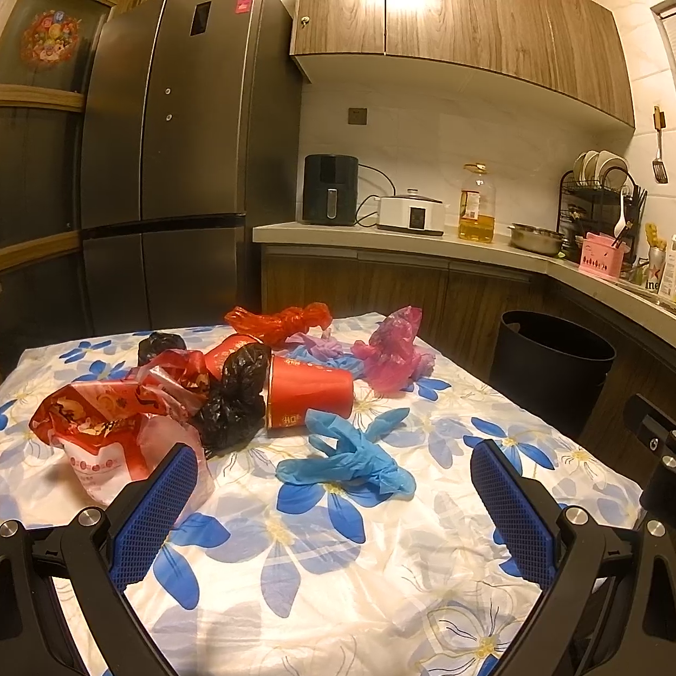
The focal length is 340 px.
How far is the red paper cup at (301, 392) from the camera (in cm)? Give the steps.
Actual size ≈ 8.4 cm
Endpoints: (268, 391), (353, 396)
Size in the image = √((353 - 268)² + (396 - 391)²) = 85 px
Distance from the camera = focal length · actual size / size in the image = 340 · 8.4 / 85 = 33.6 cm
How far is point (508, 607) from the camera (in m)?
0.159
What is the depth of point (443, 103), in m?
1.190
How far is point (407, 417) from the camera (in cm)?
36.7
